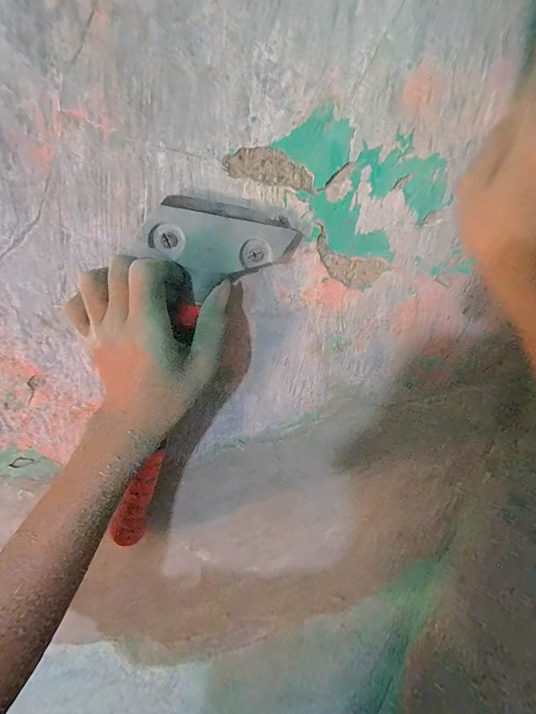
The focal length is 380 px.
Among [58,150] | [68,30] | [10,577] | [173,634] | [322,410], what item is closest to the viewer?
[68,30]

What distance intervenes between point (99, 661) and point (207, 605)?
0.16 meters

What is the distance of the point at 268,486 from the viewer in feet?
1.34

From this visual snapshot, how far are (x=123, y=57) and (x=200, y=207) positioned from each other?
89 millimetres

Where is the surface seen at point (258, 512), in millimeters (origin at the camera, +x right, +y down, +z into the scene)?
(-10, 173, 427)

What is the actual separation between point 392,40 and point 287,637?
2.301ft

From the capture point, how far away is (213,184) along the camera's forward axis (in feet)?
0.84

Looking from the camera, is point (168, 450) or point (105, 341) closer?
point (105, 341)

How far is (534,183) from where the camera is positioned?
238mm

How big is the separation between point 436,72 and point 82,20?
217mm

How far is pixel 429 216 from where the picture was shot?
0.29 metres

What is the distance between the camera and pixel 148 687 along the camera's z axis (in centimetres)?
55.2

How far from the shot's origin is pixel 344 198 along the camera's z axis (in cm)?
27.7

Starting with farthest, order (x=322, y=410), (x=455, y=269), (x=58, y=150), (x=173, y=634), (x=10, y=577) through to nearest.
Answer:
(x=173, y=634)
(x=322, y=410)
(x=455, y=269)
(x=10, y=577)
(x=58, y=150)

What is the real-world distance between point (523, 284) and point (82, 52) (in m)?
0.31

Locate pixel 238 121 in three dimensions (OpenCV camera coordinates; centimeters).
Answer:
(-1.9, -15.1, 24.1)

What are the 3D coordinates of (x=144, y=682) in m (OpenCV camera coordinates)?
(-0.173, 0.458, 0.544)

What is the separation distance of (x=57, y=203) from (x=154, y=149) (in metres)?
0.07

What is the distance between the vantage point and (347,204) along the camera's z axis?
27.9cm

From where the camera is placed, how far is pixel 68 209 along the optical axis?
0.25m

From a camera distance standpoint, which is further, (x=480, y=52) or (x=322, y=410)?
(x=322, y=410)

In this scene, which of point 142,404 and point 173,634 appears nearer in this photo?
point 142,404

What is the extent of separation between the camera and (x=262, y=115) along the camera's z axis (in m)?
0.24
